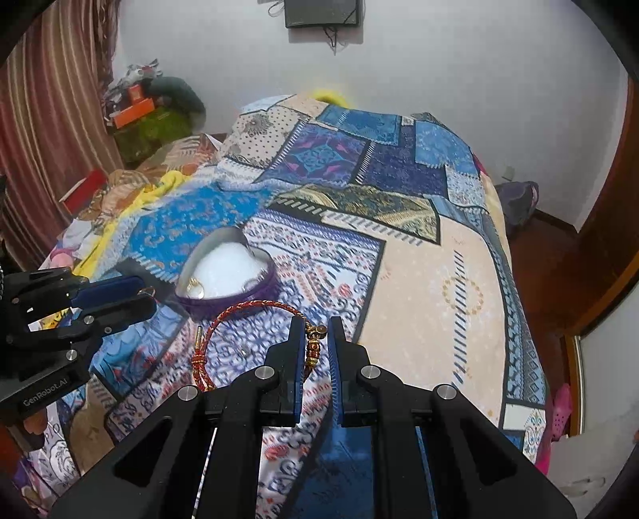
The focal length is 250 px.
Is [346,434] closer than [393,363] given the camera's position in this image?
Yes

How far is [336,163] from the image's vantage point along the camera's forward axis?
0.510 meters

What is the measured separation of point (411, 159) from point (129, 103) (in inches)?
63.76

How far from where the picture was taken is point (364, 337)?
20.9 cm

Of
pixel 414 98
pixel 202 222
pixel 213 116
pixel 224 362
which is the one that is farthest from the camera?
pixel 213 116

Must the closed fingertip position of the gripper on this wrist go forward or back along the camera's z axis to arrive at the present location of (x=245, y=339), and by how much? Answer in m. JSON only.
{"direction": "forward", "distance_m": 0.075}

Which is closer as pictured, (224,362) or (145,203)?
(224,362)

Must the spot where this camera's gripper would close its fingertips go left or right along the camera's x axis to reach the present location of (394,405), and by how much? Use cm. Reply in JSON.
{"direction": "right", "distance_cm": 2.3}

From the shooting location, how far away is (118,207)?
0.662 m

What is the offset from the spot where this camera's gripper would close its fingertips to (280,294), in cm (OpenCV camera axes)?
(-3.1, -0.7, 10.8)

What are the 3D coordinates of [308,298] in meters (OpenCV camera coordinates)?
(-0.003, 0.033, 0.239)

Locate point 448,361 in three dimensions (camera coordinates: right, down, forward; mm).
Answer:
(125, 89, 187)

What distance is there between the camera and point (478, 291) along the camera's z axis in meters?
0.239

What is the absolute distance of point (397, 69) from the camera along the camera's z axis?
95.0cm

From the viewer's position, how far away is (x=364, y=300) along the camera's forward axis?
0.777 ft

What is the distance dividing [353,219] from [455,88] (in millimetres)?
1292

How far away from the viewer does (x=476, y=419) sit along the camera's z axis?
48 mm

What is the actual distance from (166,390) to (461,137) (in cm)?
161.8

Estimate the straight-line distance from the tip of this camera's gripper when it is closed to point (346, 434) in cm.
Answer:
8.9

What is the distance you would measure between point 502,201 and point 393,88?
0.857 metres

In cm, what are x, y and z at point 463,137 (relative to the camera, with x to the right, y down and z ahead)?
(89.1, -74.0, 110.8)

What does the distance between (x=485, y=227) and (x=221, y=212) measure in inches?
18.73

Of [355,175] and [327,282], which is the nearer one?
[327,282]

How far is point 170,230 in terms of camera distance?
0.303 meters

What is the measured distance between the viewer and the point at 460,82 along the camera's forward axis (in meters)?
0.868

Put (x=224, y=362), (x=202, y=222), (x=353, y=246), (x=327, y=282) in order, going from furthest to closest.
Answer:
1. (x=202, y=222)
2. (x=353, y=246)
3. (x=327, y=282)
4. (x=224, y=362)

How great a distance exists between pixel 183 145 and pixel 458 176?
3.673 feet
